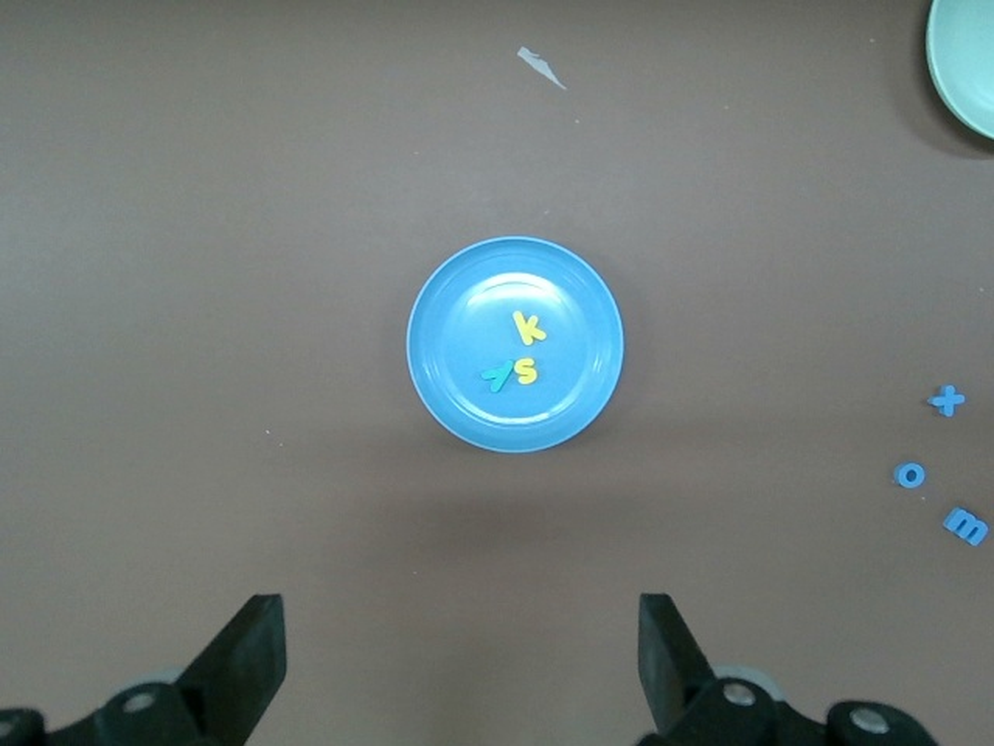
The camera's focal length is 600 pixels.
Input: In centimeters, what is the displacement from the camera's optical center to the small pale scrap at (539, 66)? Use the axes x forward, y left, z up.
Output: (54.4, -3.4, 28.5)
